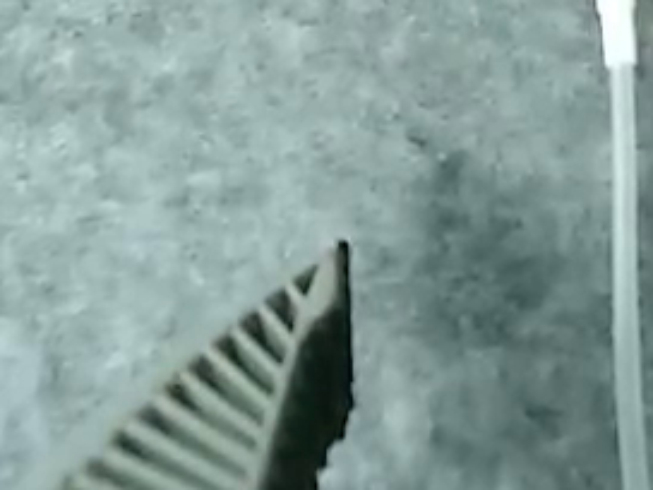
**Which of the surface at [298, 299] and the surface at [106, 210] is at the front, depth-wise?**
the surface at [298, 299]

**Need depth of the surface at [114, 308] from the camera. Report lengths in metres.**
0.155 meters

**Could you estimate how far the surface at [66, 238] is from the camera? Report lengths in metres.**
0.158 meters

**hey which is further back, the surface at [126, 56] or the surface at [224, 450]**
the surface at [126, 56]

